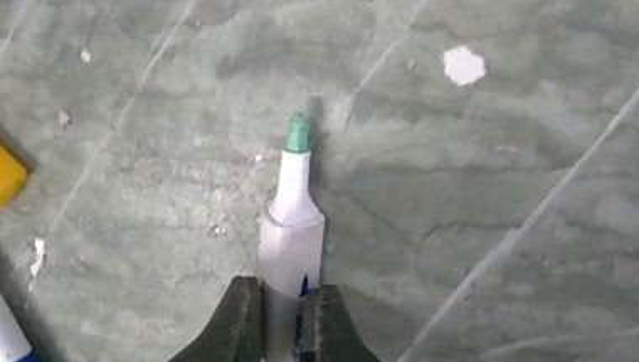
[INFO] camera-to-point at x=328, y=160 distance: 14.4 cm.
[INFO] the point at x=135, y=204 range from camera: 15.8 cm.
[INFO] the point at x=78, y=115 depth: 15.5 cm.
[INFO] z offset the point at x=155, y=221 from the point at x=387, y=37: 2.4 cm.
